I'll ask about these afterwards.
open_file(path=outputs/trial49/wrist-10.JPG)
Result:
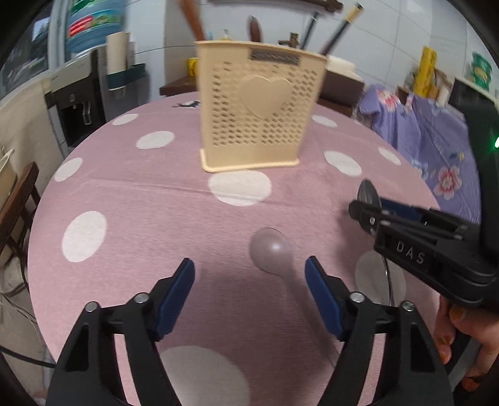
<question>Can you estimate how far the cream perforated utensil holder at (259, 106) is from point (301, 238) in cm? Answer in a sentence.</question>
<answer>The Euclidean distance from point (301, 238) to the cream perforated utensil holder at (259, 106) measures 14cm.</answer>
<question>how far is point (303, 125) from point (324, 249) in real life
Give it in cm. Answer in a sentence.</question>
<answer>The straight-line distance between point (324, 249) and point (303, 125) is 15cm.</answer>
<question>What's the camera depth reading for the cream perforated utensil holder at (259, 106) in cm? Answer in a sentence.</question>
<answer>The distance from the camera to the cream perforated utensil holder at (259, 106) is 18cm.</answer>
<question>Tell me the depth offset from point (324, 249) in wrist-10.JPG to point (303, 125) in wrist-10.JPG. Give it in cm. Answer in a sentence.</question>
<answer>Point (303, 125) in wrist-10.JPG sits deeper in the scene than point (324, 249) in wrist-10.JPG, by 4cm.</answer>
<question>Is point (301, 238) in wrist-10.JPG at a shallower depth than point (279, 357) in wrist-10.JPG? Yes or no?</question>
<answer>No.</answer>
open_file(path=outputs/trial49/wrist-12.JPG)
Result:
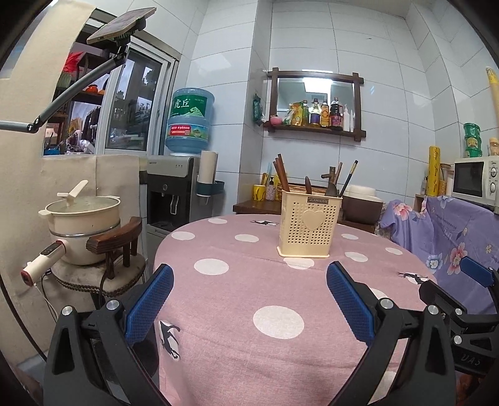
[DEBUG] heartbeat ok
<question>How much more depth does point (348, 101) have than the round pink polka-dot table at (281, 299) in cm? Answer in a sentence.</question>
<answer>Relative to the round pink polka-dot table at (281, 299), point (348, 101) is further back by 87cm.</answer>
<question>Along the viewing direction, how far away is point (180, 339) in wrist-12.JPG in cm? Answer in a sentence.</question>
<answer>The distance between the lens and point (180, 339) in wrist-12.JPG is 18cm.</answer>
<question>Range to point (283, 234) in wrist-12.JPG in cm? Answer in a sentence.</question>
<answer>Relative to the camera, point (283, 234) in wrist-12.JPG sits at a depth of 44cm.</answer>
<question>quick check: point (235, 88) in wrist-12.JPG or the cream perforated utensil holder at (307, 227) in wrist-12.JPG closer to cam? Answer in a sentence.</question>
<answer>Of the cream perforated utensil holder at (307, 227) in wrist-12.JPG and point (235, 88) in wrist-12.JPG, the one nearer the lens is the cream perforated utensil holder at (307, 227) in wrist-12.JPG.</answer>
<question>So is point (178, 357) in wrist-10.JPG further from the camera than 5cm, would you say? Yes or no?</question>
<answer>Yes.</answer>
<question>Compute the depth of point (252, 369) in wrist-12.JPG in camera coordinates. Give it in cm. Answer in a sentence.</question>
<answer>The camera sees point (252, 369) in wrist-12.JPG at a depth of 15cm.</answer>
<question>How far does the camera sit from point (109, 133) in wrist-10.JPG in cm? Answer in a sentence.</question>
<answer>Seen from the camera, point (109, 133) in wrist-10.JPG lies at a depth of 31cm.</answer>
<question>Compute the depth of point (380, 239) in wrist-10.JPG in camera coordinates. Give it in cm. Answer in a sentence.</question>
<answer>The estimated depth of point (380, 239) in wrist-10.JPG from the camera is 9cm.</answer>
